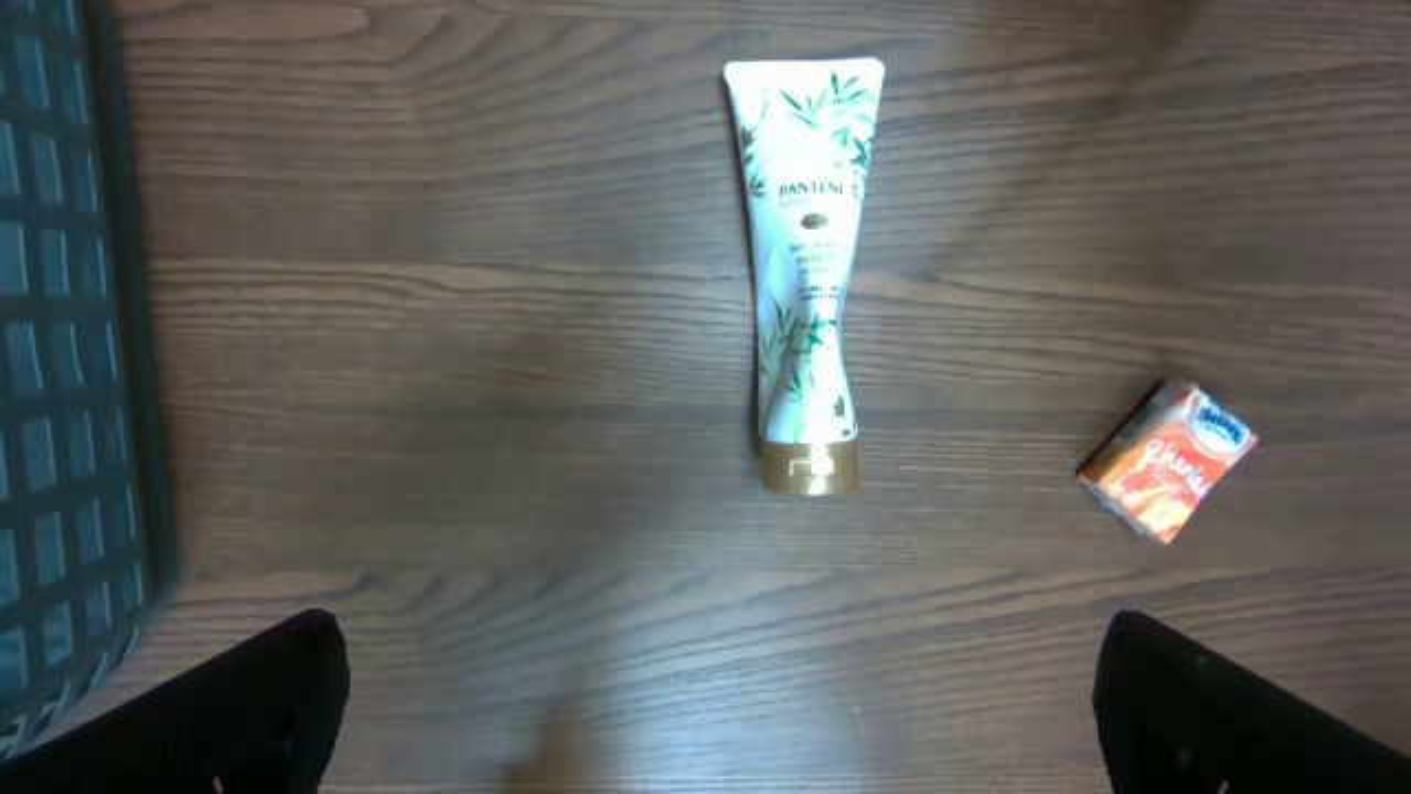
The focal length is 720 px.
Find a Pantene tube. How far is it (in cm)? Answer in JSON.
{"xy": [801, 100], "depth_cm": 34.4}
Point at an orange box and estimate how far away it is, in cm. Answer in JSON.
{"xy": [1173, 451], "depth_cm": 36.0}
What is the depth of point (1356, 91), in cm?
38.5
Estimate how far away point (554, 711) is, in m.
0.394
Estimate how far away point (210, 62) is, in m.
0.345
